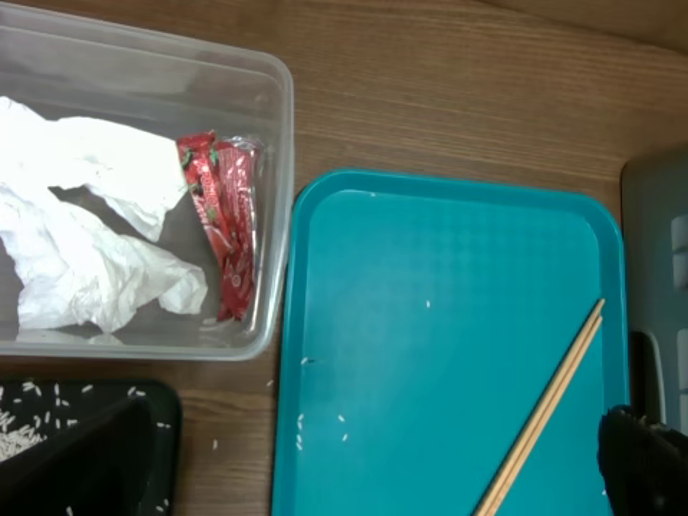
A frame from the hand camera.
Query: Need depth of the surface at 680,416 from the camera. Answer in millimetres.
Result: Roughly 354 millimetres from the viewpoint.
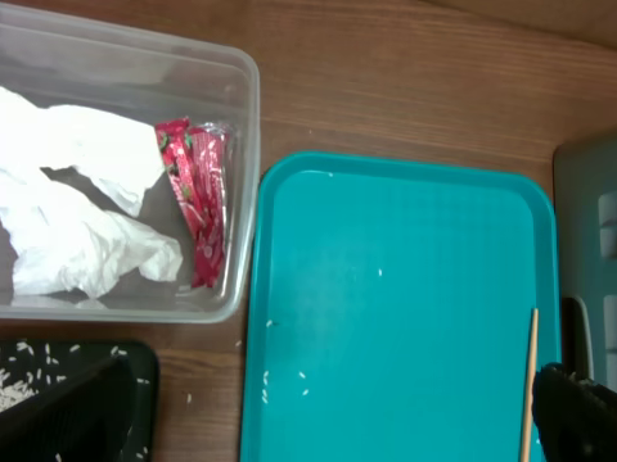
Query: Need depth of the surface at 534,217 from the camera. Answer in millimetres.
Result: Roughly 420 millimetres from the viewpoint.
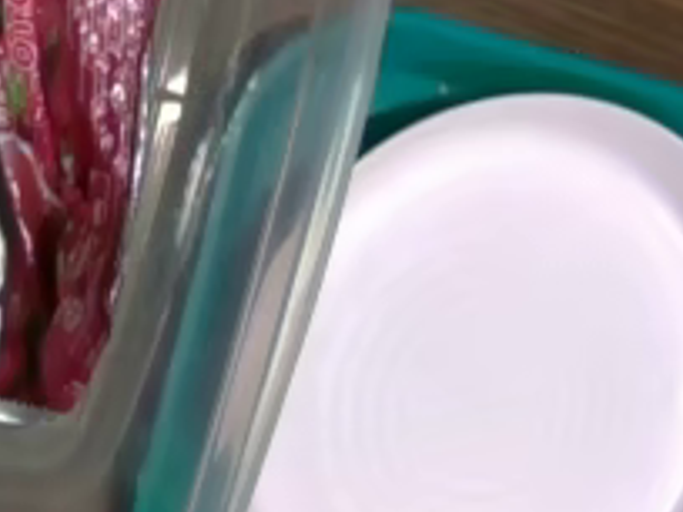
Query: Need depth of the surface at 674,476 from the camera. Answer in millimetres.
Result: Roughly 379 millimetres from the viewpoint.
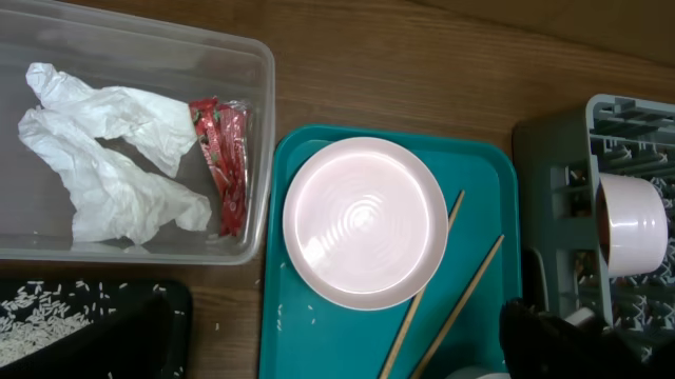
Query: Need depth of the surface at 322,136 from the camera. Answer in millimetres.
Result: Roughly 387 millimetres from the viewpoint.
